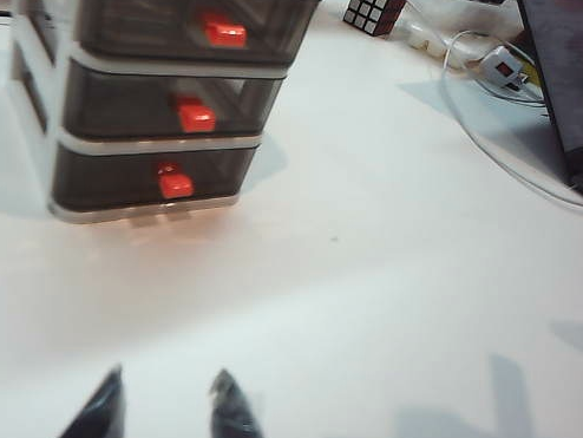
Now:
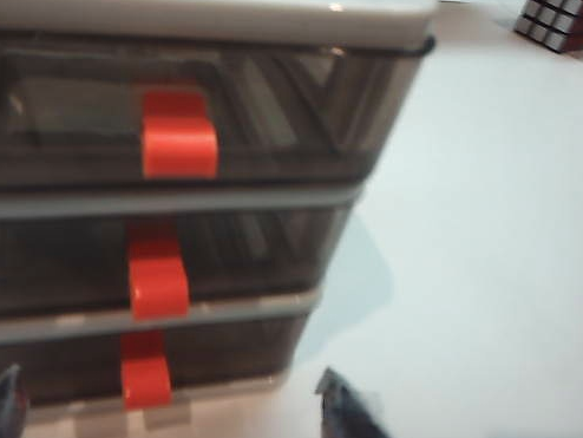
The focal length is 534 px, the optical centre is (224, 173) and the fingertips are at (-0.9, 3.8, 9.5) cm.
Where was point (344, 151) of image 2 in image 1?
[279, 52]
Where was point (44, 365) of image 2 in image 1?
[117, 178]
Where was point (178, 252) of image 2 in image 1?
[202, 103]
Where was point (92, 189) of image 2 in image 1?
[171, 60]
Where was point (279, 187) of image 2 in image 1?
[251, 66]
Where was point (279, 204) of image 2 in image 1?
[250, 77]
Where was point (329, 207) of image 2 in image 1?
[272, 80]
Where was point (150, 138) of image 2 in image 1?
[213, 27]
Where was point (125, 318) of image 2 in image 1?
[171, 143]
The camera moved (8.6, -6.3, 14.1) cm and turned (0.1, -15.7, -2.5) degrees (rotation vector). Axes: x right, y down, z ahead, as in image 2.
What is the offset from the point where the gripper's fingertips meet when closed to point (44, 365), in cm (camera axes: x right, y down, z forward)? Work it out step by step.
Match in image 1: (117, 178)
Lens distortion: small
Without the rotation = (117, 178) rotated by (-0.1, 15.7, 2.5) degrees = (265, 177)
Disparity in x = 265 − 44 = 221 px
Pixels from centre = 265 − 224 = 41 px
Depth = (focal length × move right − pixels from centre × move ahead) / disparity = (534 × 8.6 − 41 × 14.1) / 221 = (4592.4 − 578.1) / 221 = 4014.3 / 221 = 18.2 cm
Right of the camera = (x − centre x) × depth / focal length = (44 − 224) × 18.2 / 534 = -6.1 cm
Down from the camera = (y − centre y) × depth / focal length = (365 − 173) × 18.2 / 534 = 6.5 cm
From the fingertips = (right, down, depth) − fingertips = (-6.1, 6.5, 18.2) − (-0.9, 3.8, 9.5) = (-5.2, 2.7, 8.7) cm
Between the fingers? no
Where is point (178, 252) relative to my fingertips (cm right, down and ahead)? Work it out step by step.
Match in image 1: (202, 103)
Lens distortion: small
Without the rotation = (202, 103) rotated by (-0.1, 15.7, 2.5) degrees = (354, 104)
Disparity in x = 354 − 178 = 176 px
Pixels from centre = 354 − 224 = 130 px
Depth = (focal length × move right − pixels from centre × move ahead) / disparity = (534 × 8.6 − 130 × 14.1) / 176 = (4592.4 − 1833) / 176 = 2759.4 / 176 = 15.7 cm
Right of the camera = (x − centre x) × depth / focal length = (178 − 224) × 15.7 / 534 = -1.4 cm
Down from the camera = (y − centre y) × depth / focal length = (252 − 173) × 15.7 / 534 = 2.3 cm
From the fingertips = (right, down, depth) − fingertips = (-1.4, 2.3, 15.7) − (-0.9, 3.8, 9.5) = (-0.5, -1.5, 6.2) cm
Between the fingers? no
